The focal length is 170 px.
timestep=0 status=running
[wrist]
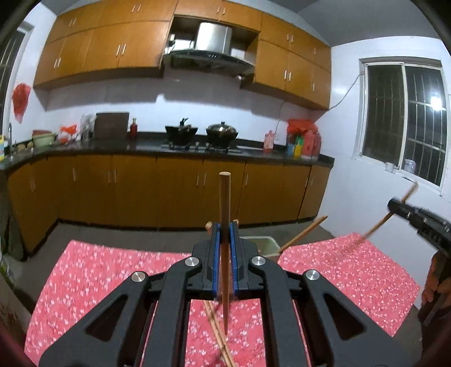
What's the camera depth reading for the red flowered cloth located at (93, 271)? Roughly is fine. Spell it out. thirty centimetres
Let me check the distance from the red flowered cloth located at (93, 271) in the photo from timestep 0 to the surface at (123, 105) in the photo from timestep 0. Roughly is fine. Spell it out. one hundred seventy-six centimetres
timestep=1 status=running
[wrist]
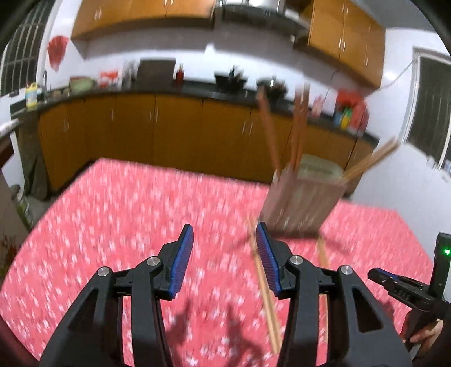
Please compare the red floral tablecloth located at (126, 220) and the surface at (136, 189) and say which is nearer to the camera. the red floral tablecloth located at (126, 220)
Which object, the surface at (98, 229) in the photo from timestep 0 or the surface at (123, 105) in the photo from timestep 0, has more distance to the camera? the surface at (123, 105) in the photo from timestep 0
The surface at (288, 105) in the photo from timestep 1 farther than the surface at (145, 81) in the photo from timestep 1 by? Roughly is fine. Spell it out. twenty-seven centimetres
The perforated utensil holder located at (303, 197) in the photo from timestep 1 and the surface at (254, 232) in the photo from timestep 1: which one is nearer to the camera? the perforated utensil holder located at (303, 197) in the photo from timestep 1
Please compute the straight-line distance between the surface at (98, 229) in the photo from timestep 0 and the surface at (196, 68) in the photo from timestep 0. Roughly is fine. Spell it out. one hundred eighty-seven centimetres
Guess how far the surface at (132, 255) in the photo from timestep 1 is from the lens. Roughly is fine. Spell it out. twenty-two centimetres
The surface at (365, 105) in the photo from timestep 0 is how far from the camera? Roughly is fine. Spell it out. one hundred thirty-three centimetres
